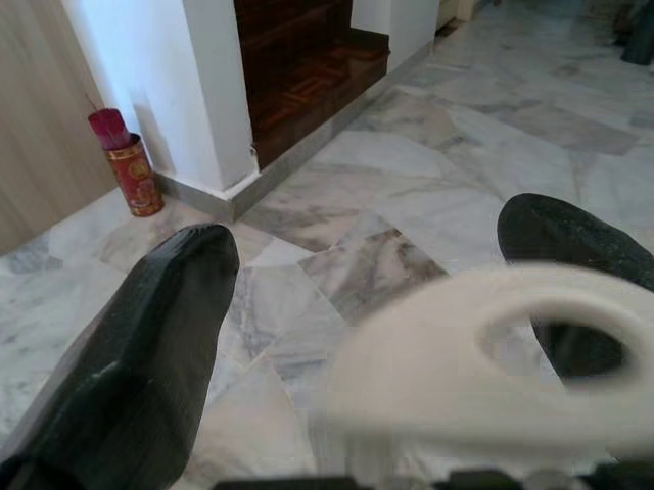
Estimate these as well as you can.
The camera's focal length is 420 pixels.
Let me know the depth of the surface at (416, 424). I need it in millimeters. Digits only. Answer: 63
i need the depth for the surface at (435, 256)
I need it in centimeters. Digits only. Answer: 110.9
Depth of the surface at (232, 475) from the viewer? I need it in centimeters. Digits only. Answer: 75.3
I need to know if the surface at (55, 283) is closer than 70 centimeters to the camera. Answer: No
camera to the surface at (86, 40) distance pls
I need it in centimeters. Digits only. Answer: 107.8
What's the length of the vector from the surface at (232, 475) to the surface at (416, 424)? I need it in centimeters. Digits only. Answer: 81.9
